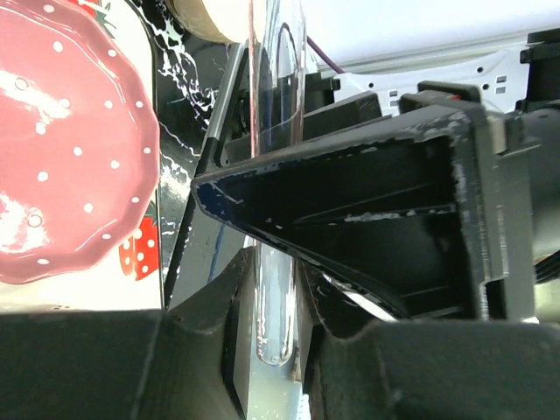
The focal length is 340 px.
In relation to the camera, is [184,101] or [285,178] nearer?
[285,178]

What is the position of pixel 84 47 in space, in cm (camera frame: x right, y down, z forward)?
(-15.2, -12.8, 26.1)

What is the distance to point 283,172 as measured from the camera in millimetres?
105

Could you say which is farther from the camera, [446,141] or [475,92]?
[475,92]

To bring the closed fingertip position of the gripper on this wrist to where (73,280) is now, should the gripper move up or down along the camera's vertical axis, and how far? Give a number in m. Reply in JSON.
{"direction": "down", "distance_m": 0.034}

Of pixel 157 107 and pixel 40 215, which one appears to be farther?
pixel 157 107

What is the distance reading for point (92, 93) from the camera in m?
0.270

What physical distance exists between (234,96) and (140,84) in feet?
0.617

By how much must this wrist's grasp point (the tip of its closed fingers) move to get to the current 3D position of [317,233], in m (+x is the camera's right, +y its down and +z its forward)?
(0.014, -0.013, -0.036)

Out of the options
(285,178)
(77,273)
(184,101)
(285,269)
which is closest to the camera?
(285,178)

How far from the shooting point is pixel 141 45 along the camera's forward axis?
1.029 ft

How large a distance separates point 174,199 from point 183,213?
0.022 metres

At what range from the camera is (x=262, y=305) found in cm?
14.9

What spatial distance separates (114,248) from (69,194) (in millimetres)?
54

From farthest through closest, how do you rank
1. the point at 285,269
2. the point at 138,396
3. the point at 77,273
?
the point at 77,273 > the point at 285,269 > the point at 138,396

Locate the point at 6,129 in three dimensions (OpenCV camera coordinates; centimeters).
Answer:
(-17.7, -5.4, 21.7)

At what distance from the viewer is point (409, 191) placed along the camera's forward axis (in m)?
0.101

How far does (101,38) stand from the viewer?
0.263 metres

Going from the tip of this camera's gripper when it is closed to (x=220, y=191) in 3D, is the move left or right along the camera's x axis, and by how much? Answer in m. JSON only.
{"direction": "left", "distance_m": 0.018}

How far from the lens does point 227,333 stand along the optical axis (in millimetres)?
64

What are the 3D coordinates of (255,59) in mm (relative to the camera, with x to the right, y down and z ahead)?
(-8, -50, 111)

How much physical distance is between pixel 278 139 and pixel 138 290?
0.856ft

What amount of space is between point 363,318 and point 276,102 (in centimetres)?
7.4

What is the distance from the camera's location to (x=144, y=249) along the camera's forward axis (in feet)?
1.074

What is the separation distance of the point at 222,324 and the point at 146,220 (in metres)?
0.284

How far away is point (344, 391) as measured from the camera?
0.188ft

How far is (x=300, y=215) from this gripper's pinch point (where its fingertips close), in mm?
43
